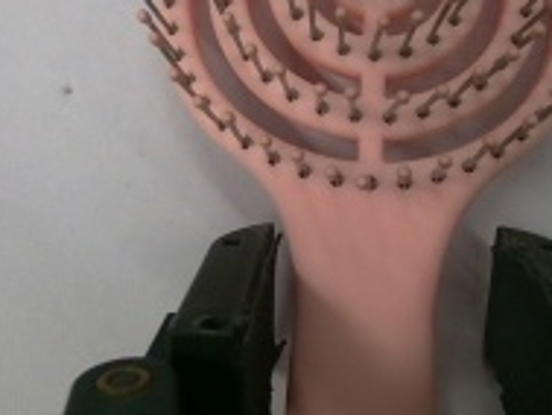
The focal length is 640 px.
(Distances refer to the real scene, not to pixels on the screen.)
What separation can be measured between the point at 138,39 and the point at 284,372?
63 millimetres

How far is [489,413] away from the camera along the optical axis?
106 mm

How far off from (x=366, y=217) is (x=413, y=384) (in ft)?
0.073

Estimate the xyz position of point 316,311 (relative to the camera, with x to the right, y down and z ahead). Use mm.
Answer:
(5, 13, 82)

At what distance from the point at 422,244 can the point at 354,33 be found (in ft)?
0.116

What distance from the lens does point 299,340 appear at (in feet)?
0.272

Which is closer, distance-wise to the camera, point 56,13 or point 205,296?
point 205,296

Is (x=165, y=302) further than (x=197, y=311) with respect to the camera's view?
Yes

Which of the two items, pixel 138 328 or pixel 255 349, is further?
pixel 138 328

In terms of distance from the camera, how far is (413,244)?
0.080 meters

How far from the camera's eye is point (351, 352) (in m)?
0.081

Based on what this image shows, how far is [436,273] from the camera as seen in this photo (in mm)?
81

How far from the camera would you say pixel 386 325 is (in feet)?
0.263

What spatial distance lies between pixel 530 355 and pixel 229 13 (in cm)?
6.6

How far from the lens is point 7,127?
0.378 ft

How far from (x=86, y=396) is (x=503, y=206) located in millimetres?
75

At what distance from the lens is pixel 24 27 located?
0.379ft

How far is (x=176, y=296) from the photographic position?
11.1cm

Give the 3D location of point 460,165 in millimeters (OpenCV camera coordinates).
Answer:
(27, -6, 90)

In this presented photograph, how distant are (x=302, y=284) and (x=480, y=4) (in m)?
0.052

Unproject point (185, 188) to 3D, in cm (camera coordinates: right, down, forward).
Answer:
(-1.5, -0.3, 11.2)
